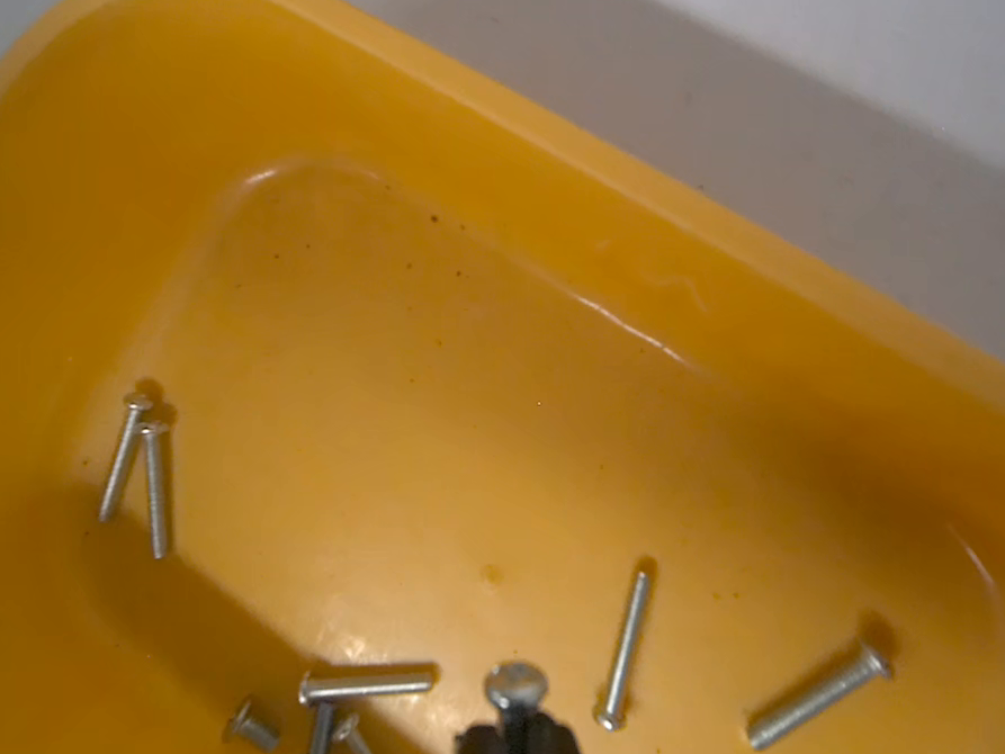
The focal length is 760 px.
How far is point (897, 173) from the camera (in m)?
0.173
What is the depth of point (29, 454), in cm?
19.1
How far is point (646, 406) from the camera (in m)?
0.177
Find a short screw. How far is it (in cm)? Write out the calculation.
Position in the image: (844, 679)
Edges: (746, 735), (883, 657)
Size in the image = sqrt((883 - 746)**2 + (735 - 657)**2) = 158 px
True size ~ 3.3 cm
Depth = focal length * true size / size in the image = 760 * 3.3 / 158 = 15.9 cm
